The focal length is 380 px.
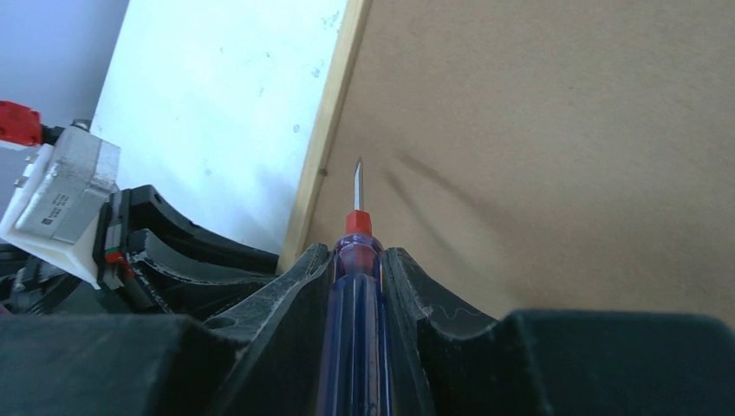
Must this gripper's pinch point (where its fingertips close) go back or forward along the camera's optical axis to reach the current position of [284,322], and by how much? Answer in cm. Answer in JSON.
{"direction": "back", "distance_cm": 7.3}

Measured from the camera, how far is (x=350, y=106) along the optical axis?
0.273 metres

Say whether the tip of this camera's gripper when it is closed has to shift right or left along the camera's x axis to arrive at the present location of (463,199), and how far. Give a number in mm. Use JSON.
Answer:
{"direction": "right", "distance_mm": 61}

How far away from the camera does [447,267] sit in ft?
0.747

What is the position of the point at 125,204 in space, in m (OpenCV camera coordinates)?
(-0.145, -0.002, 0.225)

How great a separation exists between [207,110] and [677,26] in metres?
0.366

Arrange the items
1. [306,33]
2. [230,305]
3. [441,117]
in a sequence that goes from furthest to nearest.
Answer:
1. [306,33]
2. [230,305]
3. [441,117]

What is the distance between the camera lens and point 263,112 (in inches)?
12.96

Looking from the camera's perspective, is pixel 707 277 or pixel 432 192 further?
pixel 432 192

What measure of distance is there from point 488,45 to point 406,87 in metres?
0.056

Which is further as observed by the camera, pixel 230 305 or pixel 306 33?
pixel 306 33

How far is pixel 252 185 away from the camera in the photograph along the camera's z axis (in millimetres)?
335

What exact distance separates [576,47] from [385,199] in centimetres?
13.7

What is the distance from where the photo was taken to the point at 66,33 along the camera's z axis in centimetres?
49.4

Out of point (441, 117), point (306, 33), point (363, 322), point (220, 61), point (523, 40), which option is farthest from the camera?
point (220, 61)

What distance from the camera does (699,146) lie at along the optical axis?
0.527 feet

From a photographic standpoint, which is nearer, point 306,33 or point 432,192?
point 432,192

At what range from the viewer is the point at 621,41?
0.583ft

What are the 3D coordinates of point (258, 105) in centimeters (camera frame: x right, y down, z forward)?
(-9.4, -9.0, 33.2)

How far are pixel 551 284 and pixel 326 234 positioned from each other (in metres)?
0.156

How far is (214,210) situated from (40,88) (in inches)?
14.83

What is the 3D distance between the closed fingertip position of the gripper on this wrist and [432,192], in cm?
10.0

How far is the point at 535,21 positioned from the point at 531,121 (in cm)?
5.4

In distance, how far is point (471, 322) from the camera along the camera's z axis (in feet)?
0.241

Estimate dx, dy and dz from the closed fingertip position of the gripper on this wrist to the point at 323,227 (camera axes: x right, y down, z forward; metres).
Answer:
(-0.028, -0.003, 0.137)

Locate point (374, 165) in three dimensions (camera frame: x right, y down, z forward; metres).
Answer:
(0.007, -0.029, 0.260)

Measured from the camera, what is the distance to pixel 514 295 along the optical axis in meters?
0.204
